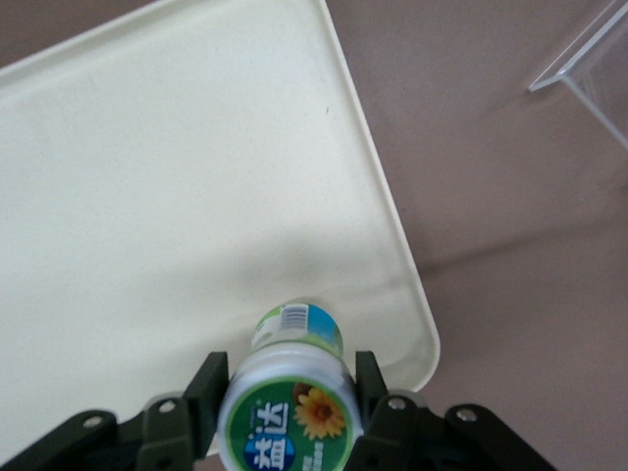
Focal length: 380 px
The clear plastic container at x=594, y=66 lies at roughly 21.3 cm from the camera.
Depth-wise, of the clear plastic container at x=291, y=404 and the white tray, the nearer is the clear plastic container.
